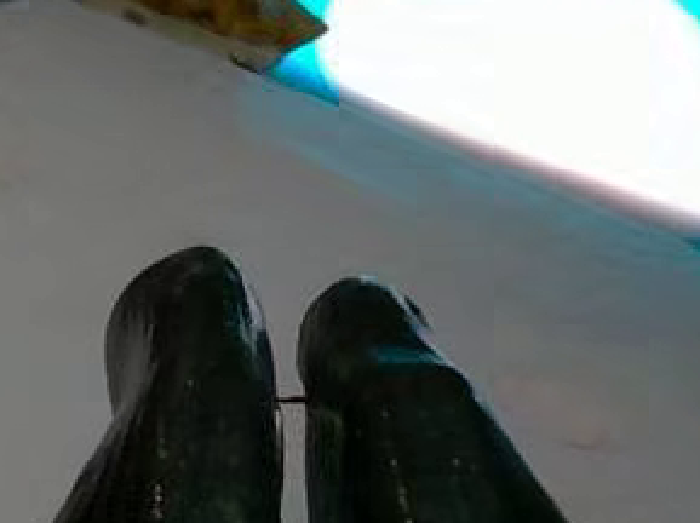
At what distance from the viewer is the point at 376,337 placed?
0.09 m

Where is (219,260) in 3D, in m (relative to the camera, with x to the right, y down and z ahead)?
(-0.014, 0.000, 0.101)

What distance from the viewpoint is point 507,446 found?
74mm

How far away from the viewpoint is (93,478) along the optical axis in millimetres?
70

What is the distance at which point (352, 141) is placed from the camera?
34.81 inches

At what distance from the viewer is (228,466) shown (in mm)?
66

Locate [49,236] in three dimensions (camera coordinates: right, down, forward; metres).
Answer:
(-0.135, -0.012, 0.430)

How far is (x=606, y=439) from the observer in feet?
1.52

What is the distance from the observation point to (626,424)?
0.49m

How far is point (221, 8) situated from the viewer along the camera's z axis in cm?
116.9

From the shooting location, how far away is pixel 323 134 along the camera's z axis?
876mm

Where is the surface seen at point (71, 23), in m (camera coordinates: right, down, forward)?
(-0.254, -0.219, 0.872)
